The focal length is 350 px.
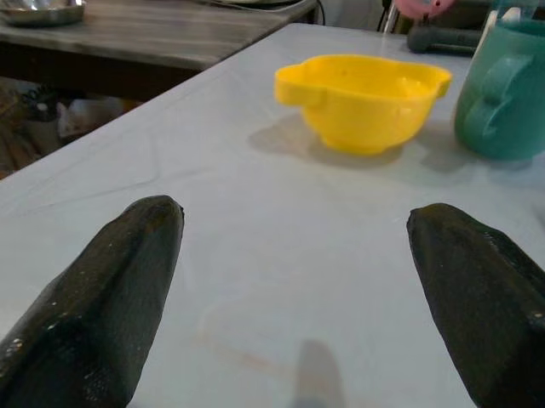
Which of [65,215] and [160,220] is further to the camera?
[65,215]

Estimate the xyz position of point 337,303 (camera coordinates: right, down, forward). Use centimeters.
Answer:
(3.0, 4.8, 16.3)

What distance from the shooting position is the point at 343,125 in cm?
25.2

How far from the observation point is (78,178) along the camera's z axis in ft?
0.776

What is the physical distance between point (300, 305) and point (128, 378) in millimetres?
103

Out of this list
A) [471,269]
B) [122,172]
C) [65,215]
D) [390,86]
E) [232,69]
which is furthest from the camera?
[232,69]

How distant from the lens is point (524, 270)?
2.53 inches

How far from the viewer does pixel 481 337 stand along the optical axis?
0.068 metres

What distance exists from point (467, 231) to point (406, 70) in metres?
0.265

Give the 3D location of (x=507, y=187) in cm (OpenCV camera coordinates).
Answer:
(17.1, -1.0, 25.2)

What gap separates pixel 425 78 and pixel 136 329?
300 millimetres

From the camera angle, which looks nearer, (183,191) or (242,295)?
(242,295)

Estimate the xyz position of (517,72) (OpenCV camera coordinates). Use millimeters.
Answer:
(163, -86, 230)

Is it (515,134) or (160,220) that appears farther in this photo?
(515,134)

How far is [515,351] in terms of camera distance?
0.059m

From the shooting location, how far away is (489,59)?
0.259m

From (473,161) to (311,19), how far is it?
81.8cm

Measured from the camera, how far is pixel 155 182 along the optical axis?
0.238 m

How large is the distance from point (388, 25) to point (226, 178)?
631 mm

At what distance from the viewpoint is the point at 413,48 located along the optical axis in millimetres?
570

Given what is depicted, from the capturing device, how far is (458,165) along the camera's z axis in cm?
27.3

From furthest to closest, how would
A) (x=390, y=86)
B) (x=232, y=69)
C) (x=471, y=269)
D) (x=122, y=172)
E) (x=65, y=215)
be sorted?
(x=232, y=69), (x=390, y=86), (x=122, y=172), (x=65, y=215), (x=471, y=269)

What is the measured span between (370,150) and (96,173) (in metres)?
0.205
